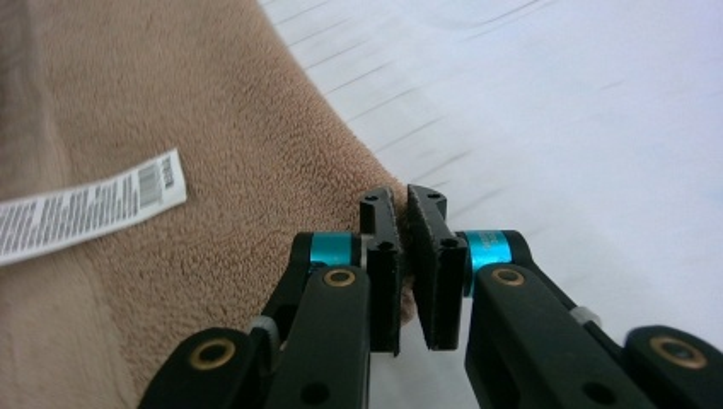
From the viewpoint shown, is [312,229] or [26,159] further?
[26,159]

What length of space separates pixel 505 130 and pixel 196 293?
12.4cm

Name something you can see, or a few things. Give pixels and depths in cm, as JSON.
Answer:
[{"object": "towel", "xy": [256, 171], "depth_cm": 13.7}, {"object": "label", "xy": [86, 205], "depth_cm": 14.0}]

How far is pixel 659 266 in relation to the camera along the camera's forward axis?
0.384 feet

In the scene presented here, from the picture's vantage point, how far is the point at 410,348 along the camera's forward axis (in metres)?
0.110

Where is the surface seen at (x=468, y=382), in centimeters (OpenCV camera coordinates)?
(3.1, 5.2, 10.7)

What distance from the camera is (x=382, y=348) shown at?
0.272ft

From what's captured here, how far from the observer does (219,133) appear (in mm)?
154

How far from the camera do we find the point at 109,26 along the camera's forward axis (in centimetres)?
19.2

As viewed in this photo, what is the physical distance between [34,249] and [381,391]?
125mm

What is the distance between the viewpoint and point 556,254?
121 mm

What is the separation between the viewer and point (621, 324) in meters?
0.111

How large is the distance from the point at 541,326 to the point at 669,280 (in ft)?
0.297

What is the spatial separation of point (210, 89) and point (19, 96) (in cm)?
9.7

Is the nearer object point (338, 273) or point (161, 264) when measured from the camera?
point (338, 273)

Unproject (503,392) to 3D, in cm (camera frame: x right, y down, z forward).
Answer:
(2.4, 3.2, 6.2)

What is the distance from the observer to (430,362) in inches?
4.33

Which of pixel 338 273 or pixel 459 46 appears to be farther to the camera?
pixel 459 46
